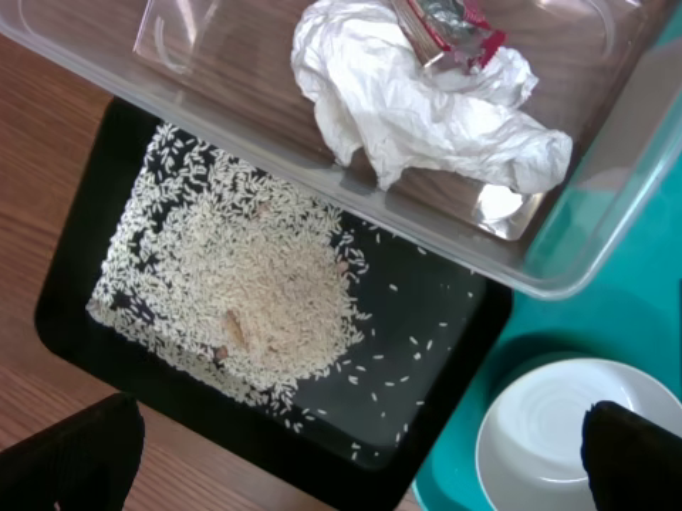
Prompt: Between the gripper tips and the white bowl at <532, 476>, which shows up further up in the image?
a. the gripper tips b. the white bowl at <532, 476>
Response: a

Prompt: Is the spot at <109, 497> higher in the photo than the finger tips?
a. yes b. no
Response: b

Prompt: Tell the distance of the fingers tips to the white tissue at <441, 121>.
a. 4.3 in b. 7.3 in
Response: b

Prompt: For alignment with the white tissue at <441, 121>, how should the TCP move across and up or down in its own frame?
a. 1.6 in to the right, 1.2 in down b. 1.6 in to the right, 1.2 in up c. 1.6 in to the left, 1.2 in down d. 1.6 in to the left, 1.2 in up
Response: b

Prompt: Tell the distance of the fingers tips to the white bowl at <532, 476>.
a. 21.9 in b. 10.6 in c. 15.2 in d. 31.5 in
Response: b

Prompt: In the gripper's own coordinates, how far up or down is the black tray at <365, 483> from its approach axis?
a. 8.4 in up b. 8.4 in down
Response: b

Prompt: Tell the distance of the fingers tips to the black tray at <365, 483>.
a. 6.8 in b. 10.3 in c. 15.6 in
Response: b

